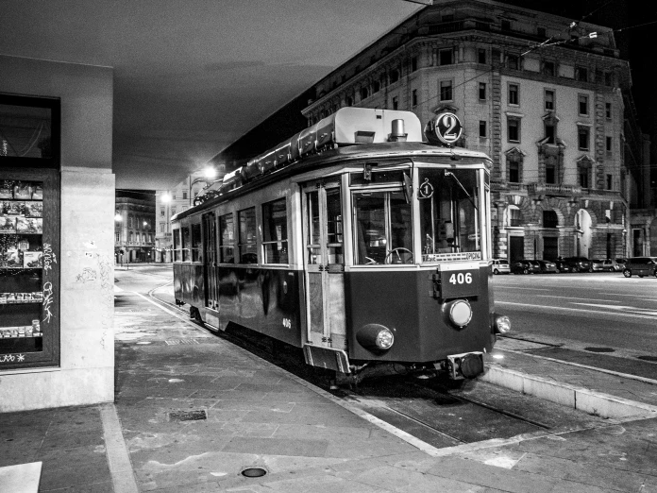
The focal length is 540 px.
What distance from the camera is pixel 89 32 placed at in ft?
17.8

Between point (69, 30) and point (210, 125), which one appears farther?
point (210, 125)

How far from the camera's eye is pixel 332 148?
6.88 m

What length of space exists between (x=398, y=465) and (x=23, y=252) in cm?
482

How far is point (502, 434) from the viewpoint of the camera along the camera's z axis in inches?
227

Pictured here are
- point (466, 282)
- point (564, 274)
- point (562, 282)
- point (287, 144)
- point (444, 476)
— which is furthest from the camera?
point (564, 274)

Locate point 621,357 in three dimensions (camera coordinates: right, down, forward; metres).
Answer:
(5.09, 1.93, 9.44)

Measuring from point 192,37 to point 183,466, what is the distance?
4.19 meters

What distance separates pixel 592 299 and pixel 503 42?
108 feet

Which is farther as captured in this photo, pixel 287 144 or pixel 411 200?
pixel 287 144

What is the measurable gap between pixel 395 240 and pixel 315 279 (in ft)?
4.04

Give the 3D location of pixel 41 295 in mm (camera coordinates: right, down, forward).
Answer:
(-3325, 562, 6199)

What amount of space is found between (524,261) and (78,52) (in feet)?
145

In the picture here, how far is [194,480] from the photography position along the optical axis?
4.19 metres

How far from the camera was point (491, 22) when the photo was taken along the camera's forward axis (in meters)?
46.1

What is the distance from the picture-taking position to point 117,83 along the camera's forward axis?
695cm

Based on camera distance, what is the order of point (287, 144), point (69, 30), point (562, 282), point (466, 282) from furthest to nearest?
1. point (562, 282)
2. point (287, 144)
3. point (466, 282)
4. point (69, 30)

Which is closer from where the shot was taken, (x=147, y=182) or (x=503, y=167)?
(x=147, y=182)

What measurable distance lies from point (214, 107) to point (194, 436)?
492cm

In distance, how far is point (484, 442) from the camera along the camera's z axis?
503 cm

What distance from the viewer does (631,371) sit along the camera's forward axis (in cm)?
840

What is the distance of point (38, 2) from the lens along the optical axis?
478 cm

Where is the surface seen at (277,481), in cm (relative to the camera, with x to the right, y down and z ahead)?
(-40, 181, 415)
